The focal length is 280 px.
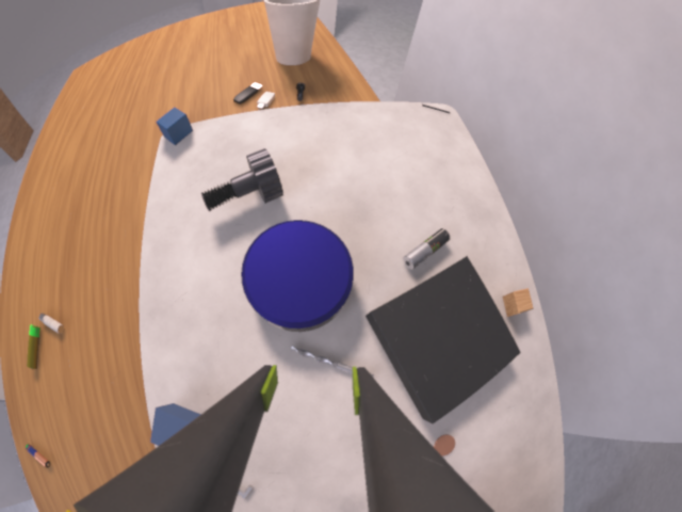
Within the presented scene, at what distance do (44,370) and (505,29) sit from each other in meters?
0.925

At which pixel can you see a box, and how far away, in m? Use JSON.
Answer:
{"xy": [444, 338], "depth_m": 0.204}

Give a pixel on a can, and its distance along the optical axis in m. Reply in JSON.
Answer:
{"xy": [297, 275], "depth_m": 0.201}

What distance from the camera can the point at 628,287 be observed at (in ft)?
1.014

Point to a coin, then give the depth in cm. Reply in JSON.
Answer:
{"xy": [444, 444], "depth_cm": 19.2}

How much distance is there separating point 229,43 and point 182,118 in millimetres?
244

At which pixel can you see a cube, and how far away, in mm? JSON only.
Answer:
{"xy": [169, 421], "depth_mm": 156}

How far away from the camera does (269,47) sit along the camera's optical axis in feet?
1.198

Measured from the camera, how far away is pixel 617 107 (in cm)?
24.4

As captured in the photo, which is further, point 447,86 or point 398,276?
point 447,86

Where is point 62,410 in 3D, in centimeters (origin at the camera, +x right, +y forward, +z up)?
(-29.3, 15.8, -16.2)

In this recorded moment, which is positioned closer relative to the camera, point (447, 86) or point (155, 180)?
point (155, 180)

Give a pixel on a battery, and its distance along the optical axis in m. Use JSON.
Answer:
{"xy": [426, 249], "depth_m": 0.241}

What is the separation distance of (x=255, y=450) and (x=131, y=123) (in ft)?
1.397

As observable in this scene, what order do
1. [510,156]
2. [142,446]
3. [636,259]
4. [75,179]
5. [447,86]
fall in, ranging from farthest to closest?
[447,86] → [510,156] → [636,259] → [75,179] → [142,446]

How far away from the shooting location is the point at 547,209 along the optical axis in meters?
0.473

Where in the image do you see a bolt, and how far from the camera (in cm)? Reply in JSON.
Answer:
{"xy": [248, 182], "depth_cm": 22.9}

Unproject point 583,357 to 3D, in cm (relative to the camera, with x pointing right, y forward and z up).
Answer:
(52.9, 42.6, -22.2)

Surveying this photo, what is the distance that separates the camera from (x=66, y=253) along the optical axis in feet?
0.716

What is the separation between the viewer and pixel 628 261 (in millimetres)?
304

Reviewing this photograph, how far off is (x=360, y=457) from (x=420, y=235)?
0.672 ft

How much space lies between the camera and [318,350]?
0.710 ft

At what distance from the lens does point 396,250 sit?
253mm
